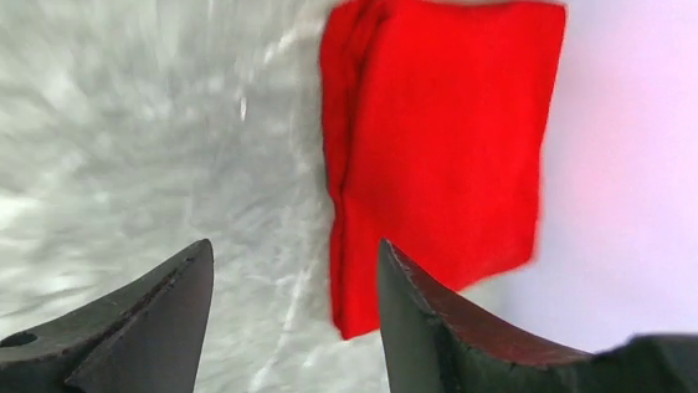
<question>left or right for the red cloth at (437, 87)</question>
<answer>right</answer>
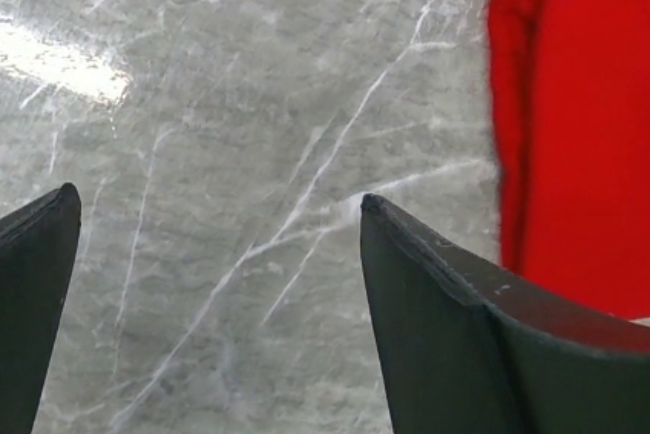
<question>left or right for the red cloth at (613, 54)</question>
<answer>right</answer>
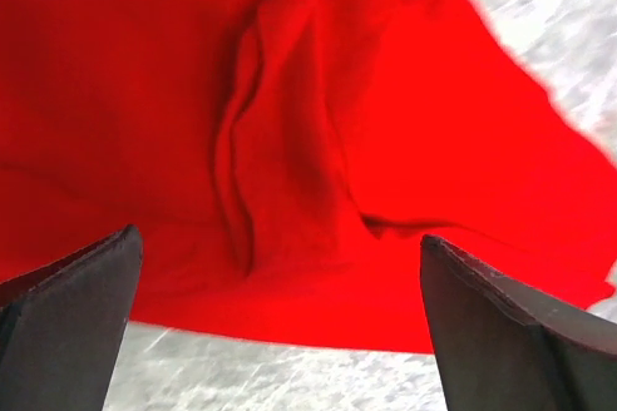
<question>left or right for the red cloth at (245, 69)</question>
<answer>left</answer>
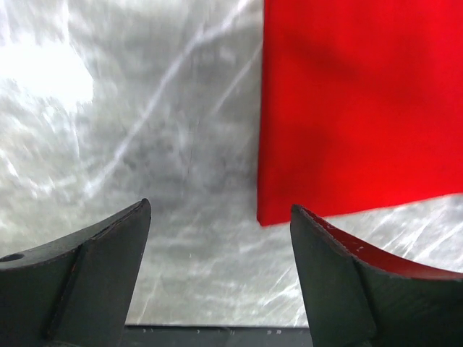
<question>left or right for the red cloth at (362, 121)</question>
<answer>right</answer>
